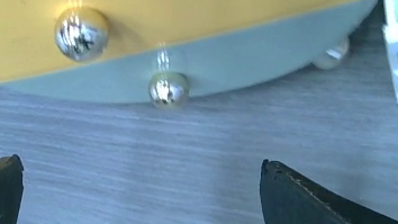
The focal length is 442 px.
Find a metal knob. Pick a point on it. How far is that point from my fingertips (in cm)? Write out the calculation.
Where the fingertips would meet: at (137, 170), depth ≈ 14.9 cm
Metal knob: at (82, 34), depth ≈ 17.6 cm
Forward = object depth - fingertip depth = 17.6 - 14.9 = 2.7 cm
Right of the fingertips ≈ -2.2 cm
Down from the fingertips ≈ -5.1 cm
Total distance = √(forward² + right² + down²) = √(2.7² + (-2.2)² + (-5.1)²) = 6.2 cm
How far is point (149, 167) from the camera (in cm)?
30.8
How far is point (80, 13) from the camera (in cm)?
17.6
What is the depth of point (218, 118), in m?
0.290
